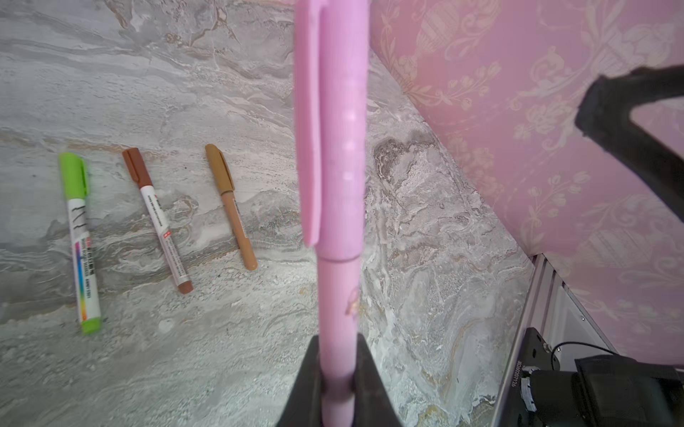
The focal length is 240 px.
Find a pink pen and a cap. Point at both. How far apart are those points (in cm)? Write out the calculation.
Pink pen: pixel (331, 22), depth ≈ 4.6 cm
Cap: pixel (72, 165), depth ≈ 20.3 cm
Gap in the image plane ≈ 22.4 cm
Depth gap = 20.3 - 4.6 = 15.7 cm
Distance = √(gap in the image plane² + depth gap²) = √(22.4² + 15.7²) = 27.4 cm
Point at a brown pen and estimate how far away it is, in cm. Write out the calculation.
Location: (214, 156)
Edges: (211, 144), (254, 269)
Size in the image = √((254 - 211)² + (269 - 144)²) = 132 px
Actual size ≈ 13.9 cm
Distance from the camera = focal length · actual size / size in the image = 240 · 13.9 / 132 = 25.3 cm
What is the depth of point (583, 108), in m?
0.089
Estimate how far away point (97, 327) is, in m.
0.171
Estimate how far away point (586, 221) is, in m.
0.481
